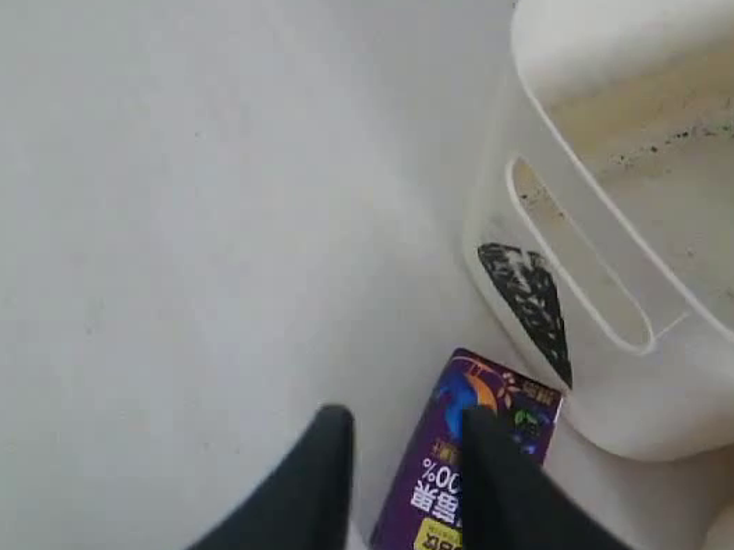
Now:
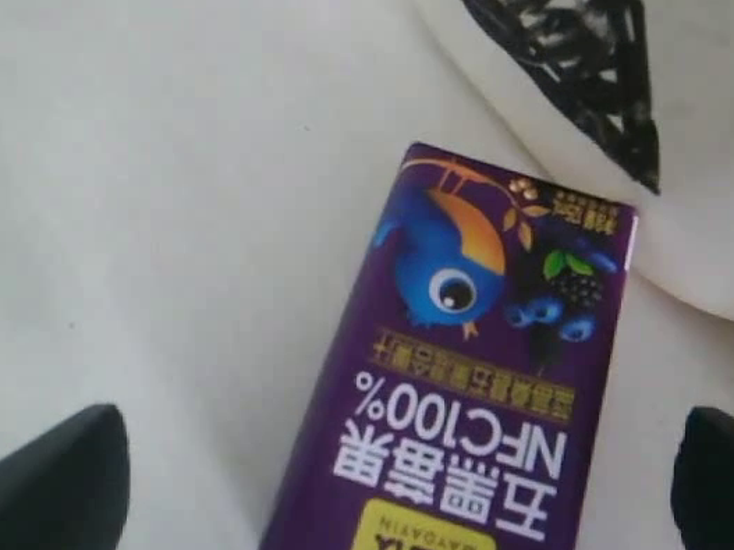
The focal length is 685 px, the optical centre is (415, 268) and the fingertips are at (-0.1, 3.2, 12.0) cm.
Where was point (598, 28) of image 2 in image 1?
[547, 318]
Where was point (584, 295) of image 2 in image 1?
[532, 434]
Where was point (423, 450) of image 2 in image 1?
[451, 498]
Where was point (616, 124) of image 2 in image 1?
[554, 355]
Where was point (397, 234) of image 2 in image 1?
[446, 393]
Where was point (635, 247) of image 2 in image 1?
[561, 412]
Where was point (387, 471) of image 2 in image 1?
[434, 506]
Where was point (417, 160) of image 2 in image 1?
[459, 357]
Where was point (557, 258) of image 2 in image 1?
[522, 413]
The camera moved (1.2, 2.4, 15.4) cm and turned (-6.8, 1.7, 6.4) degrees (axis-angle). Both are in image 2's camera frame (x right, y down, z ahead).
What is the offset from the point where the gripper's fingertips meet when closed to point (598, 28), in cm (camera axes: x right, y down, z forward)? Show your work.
Match in image 1: (547, 318)
Lens distortion: small
With the camera's turn undone = (547, 318) rotated by (6.8, -1.7, -6.4) degrees = (526, 223)
Disparity in y = 223 - 28 = 195 px
Pixels from centre = 223 - 268 = -45 px
Depth = (focal length * move down - pixels from centre * move ahead) / disparity = (685 * 2.4 - (-45) * 15.4) / 195 = (1644 - (-693)) / 195 = 2337 / 195 = 12.0 cm
Right of the camera = (x - centre x) * depth / focal length = (598 - 415) * 12.0 / 685 = 3.2 cm
Down from the camera = (y - centre y) * depth / focal length = (28 - 268) * 12.0 / 685 = -4.2 cm
From the fingertips = (right, down, depth) - fingertips = (3.2, -4.2, 12.0) - (-0.1, 3.2, 12.0) = (3.3, -7.4, 0.0) cm
Between the fingers? no
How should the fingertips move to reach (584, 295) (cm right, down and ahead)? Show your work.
Match in image 1: (532, 434)
Lens distortion: small
With the camera's turn undone = (532, 434) rotated by (6.8, -1.7, -6.4) degrees = (522, 337)
Disparity in x = 522 - 584 = -62 px
Pixels from centre = 522 - 415 = 107 px
Depth = (focal length * move right - pixels from centre * move ahead) / disparity = (685 * 1.2 - 107 * 15.4) / (-62) = (822 - 1647.8) / (-62) = -825.8 / (-62) = 13.3 cm
Right of the camera = (x - centre x) * depth / focal length = (584 - 415) * 13.3 / 685 = 3.3 cm
Down from the camera = (y - centre y) * depth / focal length = (295 - 268) * 13.3 / 685 = 0.5 cm
From the fingertips = (right, down, depth) - fingertips = (3.3, 0.5, 13.3) - (-0.1, 3.2, 12.0) = (3.4, -2.7, 1.3) cm
Between the fingers? no
